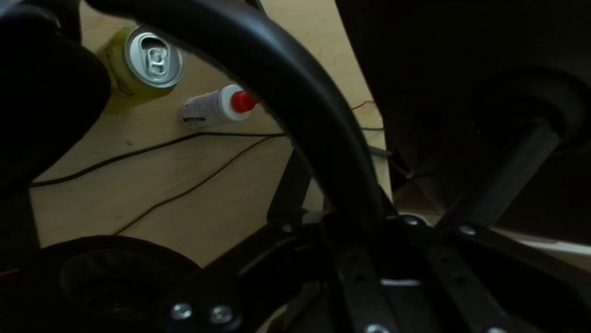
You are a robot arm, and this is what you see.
distance from the point at (491, 30) to the headband near (318, 106) is roughly 0.354 m
In the comparison between the point at (491, 58) and the headband near (318, 106), the closer to the camera is the headband near (318, 106).
The point at (384, 54) sits 0.445 m from the camera.
From the viewpoint of this photo, the point at (476, 155) is 0.481 m away.
Of the point at (479, 143) and the point at (99, 34), the camera is closer to the point at (99, 34).
The photo places the point at (491, 30) at a depth of 0.357 m.
